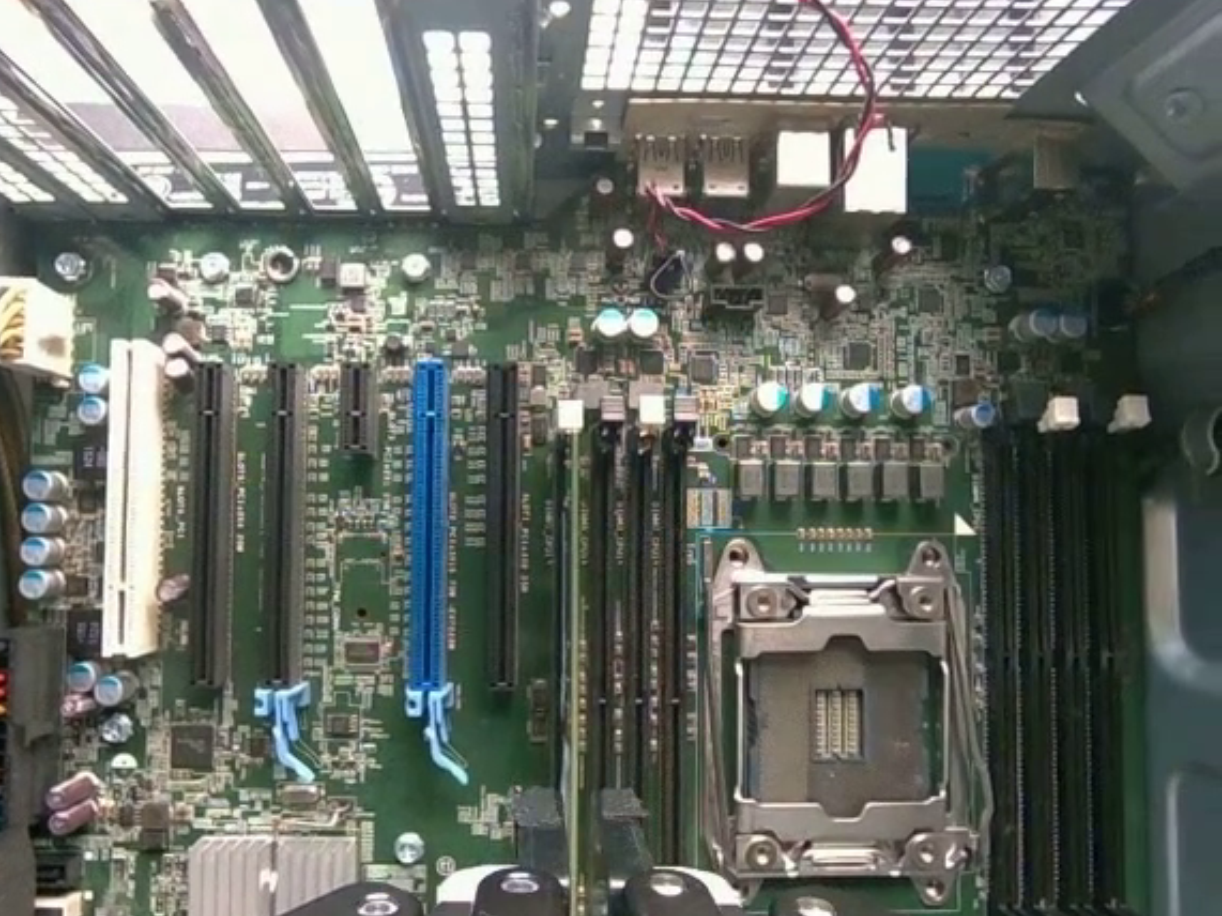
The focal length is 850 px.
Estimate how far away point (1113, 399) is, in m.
0.232
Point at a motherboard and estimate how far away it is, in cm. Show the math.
Pixel: (444, 523)
Edges: (37, 605), (1128, 571)
Size in pixels = √((1128 - 37)² + (605 - 571)²) = 1092 px
Actual size ≈ 31.7 cm
Distance = focal length × actual size / size in pixels = 850 × 31.7 / 1092 = 24.7 cm
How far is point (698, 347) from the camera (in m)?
0.247
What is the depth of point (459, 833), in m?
0.239
